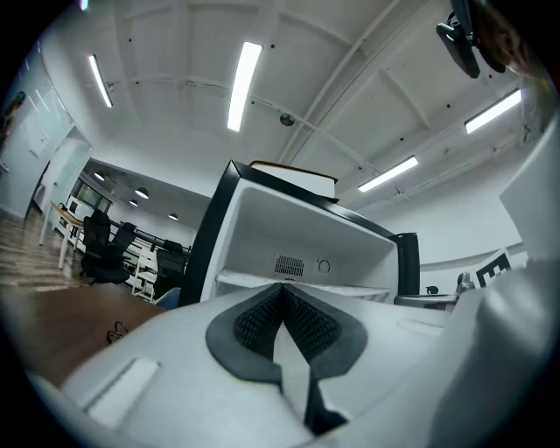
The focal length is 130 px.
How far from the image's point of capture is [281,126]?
6.999 ft

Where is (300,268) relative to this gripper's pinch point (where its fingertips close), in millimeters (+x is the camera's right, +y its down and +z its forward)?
(47, 84, 260)

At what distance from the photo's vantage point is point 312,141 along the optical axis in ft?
7.026

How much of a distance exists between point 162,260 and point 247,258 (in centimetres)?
203.5

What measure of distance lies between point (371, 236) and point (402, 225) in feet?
11.013

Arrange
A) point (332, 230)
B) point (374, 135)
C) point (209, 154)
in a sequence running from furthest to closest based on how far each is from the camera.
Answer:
point (209, 154) → point (374, 135) → point (332, 230)

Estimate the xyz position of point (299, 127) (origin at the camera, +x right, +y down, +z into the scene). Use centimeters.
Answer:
(30.5, -158.8, 194.2)

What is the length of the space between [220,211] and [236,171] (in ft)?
0.180

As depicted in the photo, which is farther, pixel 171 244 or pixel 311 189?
pixel 171 244

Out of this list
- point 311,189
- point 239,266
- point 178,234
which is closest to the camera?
point 311,189

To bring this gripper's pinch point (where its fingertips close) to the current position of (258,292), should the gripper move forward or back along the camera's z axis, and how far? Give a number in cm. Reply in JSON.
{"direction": "back", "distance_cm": 2.2}

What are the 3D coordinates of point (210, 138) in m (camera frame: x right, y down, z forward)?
(-1.592, -1.851, 2.460)

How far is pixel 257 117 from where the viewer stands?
2025 millimetres

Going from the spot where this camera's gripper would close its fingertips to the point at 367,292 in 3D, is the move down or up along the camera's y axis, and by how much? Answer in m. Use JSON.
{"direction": "down", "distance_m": 0.075}

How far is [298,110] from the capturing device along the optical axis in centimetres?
178.9

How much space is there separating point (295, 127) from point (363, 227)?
255.6 centimetres

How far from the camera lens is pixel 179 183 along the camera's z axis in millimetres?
2192

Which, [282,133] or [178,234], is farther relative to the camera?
[178,234]

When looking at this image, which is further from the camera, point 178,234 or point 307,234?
point 178,234

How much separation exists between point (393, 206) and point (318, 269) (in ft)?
11.572

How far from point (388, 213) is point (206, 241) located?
380.2 cm

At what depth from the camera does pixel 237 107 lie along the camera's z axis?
50.07 inches

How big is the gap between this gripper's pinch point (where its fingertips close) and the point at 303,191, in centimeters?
12.5

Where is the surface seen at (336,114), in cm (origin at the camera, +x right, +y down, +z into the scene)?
(83.3, -163.1, 159.5)

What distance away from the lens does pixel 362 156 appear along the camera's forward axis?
2.244 metres

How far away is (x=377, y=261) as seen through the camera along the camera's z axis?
286 millimetres

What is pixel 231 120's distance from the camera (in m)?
1.450
